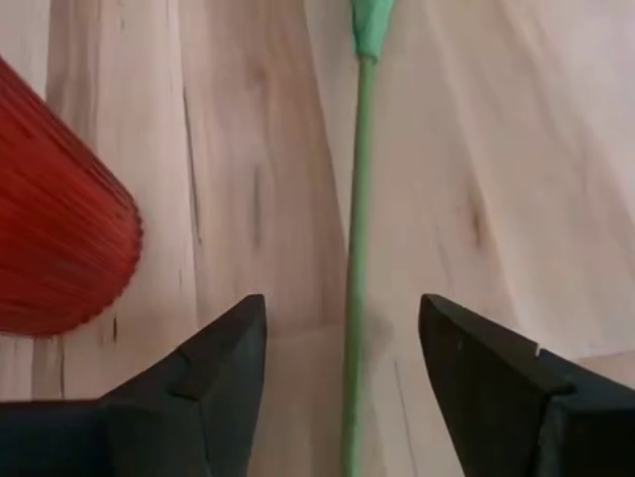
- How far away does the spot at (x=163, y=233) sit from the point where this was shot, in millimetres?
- 125 mm
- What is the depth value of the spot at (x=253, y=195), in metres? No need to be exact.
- 0.13 m
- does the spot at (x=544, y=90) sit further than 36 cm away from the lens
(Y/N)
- N
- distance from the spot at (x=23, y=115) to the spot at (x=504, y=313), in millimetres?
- 122 mm
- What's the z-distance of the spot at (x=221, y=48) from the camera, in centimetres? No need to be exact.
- 15 cm
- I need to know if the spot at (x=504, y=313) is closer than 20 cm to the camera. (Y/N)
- Y
